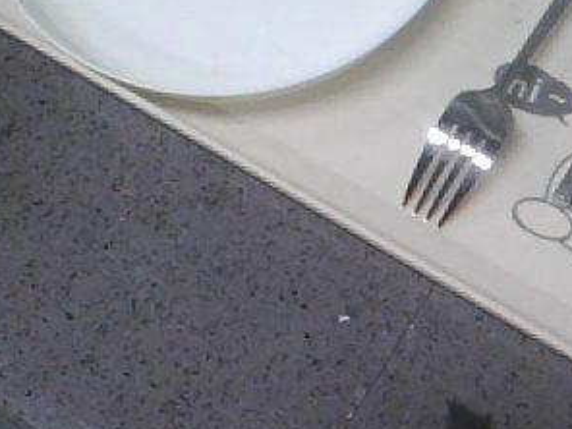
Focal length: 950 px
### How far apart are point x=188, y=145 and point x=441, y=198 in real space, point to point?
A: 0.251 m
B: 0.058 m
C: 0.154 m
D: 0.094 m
D

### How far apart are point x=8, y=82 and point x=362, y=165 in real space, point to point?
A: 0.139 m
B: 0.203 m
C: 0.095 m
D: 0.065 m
A

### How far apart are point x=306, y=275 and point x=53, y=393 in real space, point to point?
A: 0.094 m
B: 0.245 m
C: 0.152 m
A

